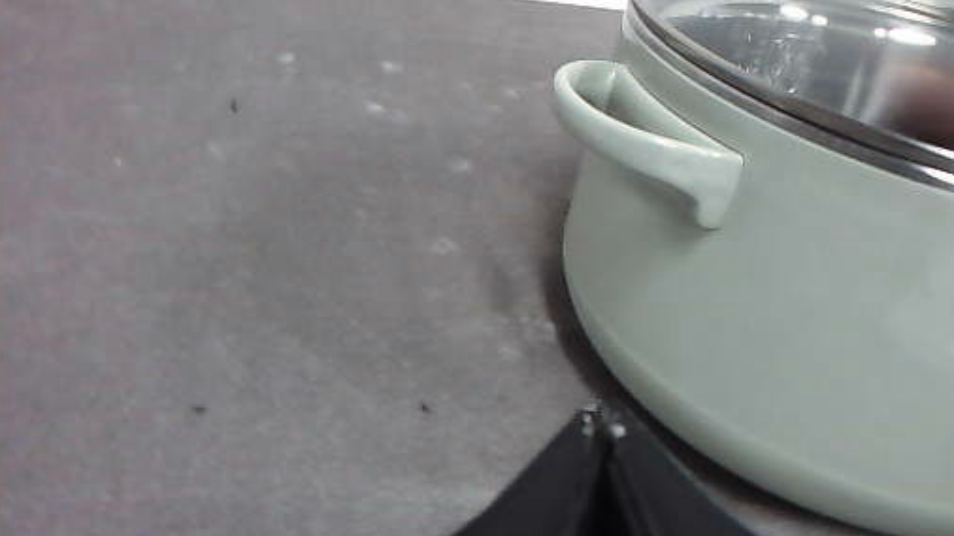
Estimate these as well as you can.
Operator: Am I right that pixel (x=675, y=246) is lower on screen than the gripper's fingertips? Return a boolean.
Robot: False
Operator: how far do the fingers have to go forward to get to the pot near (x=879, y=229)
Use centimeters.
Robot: 10.1 cm
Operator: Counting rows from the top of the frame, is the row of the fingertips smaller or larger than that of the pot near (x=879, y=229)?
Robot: Larger
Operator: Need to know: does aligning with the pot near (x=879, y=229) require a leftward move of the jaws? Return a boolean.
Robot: False
